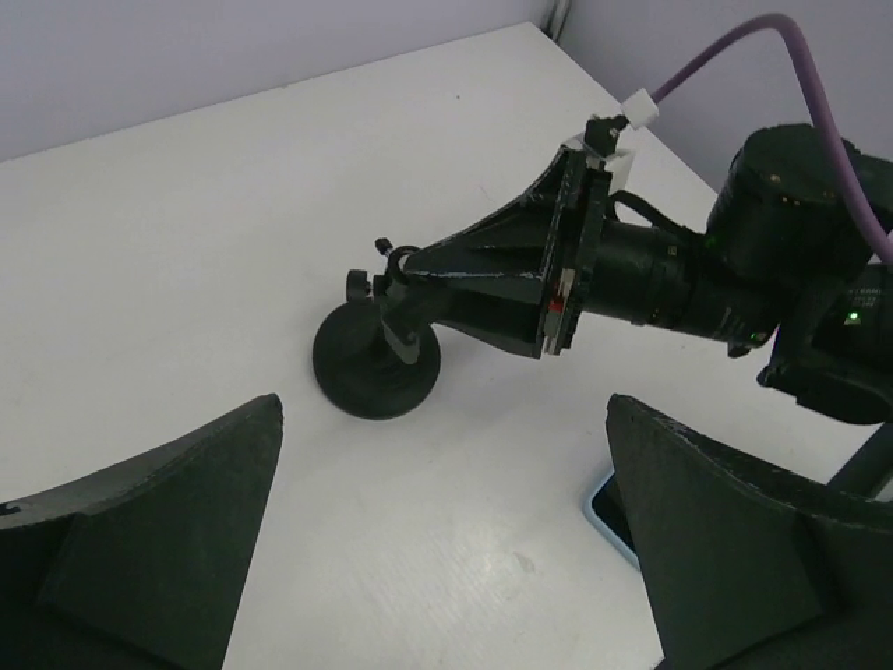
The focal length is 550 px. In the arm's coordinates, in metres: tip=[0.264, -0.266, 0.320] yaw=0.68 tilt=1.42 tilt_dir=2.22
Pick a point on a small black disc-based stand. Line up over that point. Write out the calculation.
Small black disc-based stand: pixel (364, 377)
Where the gripper would land: (373, 572)
Gap right in the picture ~ -0.019 m
Gap up in the picture ~ 0.152 m
Picture right, in the arm's axes = (cos(yaw), sin(yaw)) = (cos(0.68), sin(0.68)) = (0.778, 0.629)
Picture up, in the arm's axes = (-sin(yaw), cos(yaw)) = (-0.629, 0.778)
Move = gap right * picture right + gap up * picture up = -0.019 * (0.778, 0.629) + 0.152 * (-0.629, 0.778) = (-0.110, 0.106) m
Target = tip + move = (0.264, -0.266) + (-0.110, 0.106) = (0.154, -0.160) m
Length of the move = sqrt((-0.110)**2 + 0.106**2) = 0.153 m
Lined up already (within 0.02 m)? 0.153 >= 0.02, so no
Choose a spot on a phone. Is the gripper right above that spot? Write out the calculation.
Phone: pixel (603, 508)
Where the gripper would land: (373, 572)
Gap right in the picture ~ 0.188 m
Gap up in the picture ~ 0.053 m
Picture right, in the arm's axes = (cos(yaw), sin(yaw)) = (cos(0.68), sin(0.68)) = (0.778, 0.629)
Picture up, in the arm's axes = (-sin(yaw), cos(yaw)) = (-0.629, 0.778)
Move = gap right * picture right + gap up * picture up = 0.188 * (0.778, 0.629) + 0.053 * (-0.629, 0.778) = (0.113, 0.159) m
Target = tip + move = (0.264, -0.266) + (0.113, 0.159) = (0.377, -0.107) m
Length of the move = sqrt(0.113**2 + 0.159**2) = 0.195 m
Lined up (within 0.02 m)? 0.195 >= 0.02, so no
